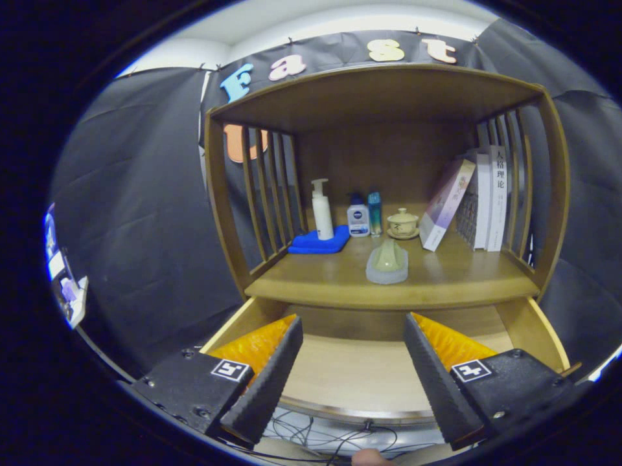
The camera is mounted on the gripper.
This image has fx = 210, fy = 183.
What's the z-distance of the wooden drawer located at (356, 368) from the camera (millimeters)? About 265 mm
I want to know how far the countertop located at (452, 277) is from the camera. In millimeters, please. About 285 mm
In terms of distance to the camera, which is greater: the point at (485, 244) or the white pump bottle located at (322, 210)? The white pump bottle located at (322, 210)
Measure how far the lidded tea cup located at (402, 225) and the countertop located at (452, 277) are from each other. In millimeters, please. About 221 mm
